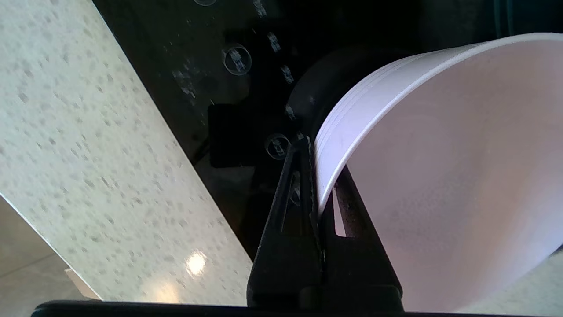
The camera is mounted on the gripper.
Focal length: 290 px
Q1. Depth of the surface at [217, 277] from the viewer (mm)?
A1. 187

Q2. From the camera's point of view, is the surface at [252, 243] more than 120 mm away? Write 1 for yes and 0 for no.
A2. 1

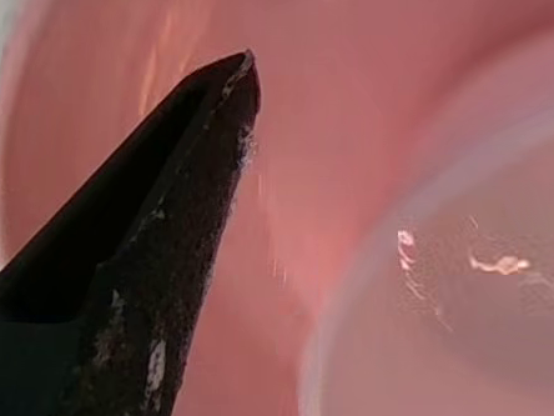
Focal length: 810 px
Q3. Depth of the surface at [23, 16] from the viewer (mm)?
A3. 158

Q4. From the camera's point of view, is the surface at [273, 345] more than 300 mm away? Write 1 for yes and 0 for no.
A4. 0

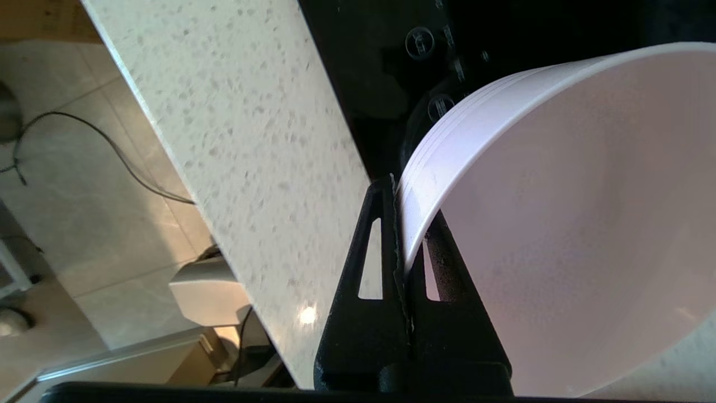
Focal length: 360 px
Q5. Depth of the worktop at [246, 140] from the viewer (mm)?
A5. 197

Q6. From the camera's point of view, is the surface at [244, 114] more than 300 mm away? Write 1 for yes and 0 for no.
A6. 0

